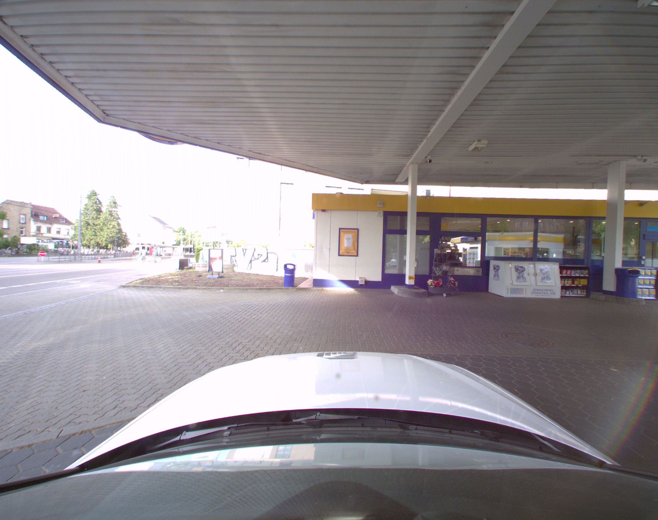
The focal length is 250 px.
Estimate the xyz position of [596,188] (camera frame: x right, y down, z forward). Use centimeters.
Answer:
(1121, -297, 1051)

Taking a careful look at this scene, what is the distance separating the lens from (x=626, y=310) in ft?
22.0

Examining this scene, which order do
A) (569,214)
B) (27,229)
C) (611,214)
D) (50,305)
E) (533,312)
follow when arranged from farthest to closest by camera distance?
(27,229), (569,214), (611,214), (50,305), (533,312)

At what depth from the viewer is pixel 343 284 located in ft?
30.8

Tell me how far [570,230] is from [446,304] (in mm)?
11589

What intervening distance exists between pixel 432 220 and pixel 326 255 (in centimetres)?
420

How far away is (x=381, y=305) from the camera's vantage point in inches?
271

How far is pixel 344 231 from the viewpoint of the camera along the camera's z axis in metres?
9.34

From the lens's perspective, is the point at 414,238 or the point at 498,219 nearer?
the point at 414,238

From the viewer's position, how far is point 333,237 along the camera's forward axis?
936cm

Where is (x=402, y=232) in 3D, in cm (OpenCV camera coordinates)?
(261, -99, 930)

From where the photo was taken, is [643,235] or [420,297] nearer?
[420,297]

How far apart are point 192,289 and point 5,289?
8.29m

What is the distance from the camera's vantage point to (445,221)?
10676 millimetres

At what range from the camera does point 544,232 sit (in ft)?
46.0

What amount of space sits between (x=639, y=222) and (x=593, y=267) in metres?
2.27

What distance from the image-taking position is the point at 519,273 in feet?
27.0

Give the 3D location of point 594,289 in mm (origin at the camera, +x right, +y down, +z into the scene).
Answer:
(9616, 1108, 9084)

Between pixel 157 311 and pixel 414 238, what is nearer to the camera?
pixel 157 311

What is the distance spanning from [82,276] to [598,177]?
2788 cm

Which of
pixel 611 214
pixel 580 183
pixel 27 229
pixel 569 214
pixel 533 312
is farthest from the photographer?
pixel 27 229

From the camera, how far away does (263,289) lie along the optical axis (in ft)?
31.1

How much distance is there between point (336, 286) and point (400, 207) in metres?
3.79
